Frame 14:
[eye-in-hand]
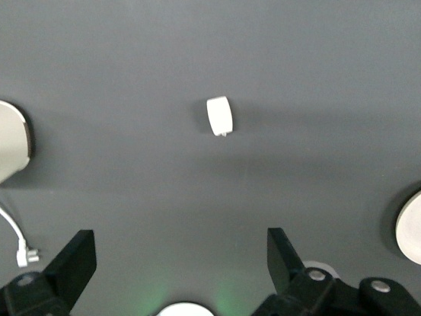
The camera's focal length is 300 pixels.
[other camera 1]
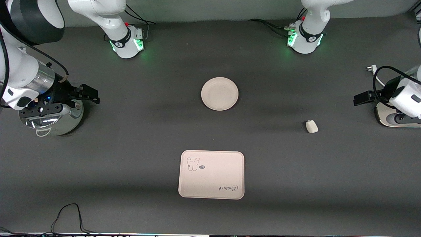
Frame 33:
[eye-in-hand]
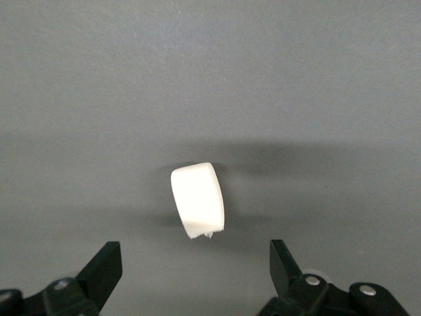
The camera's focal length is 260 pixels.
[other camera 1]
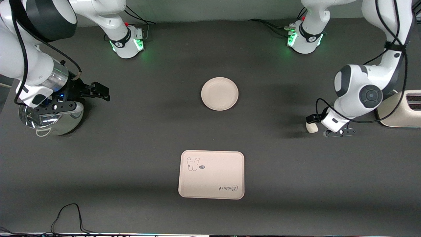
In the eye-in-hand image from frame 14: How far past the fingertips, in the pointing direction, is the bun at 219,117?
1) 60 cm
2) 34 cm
2)
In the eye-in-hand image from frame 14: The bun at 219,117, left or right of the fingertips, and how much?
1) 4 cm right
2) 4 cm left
1)
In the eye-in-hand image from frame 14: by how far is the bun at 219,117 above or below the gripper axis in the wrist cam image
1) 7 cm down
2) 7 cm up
2)
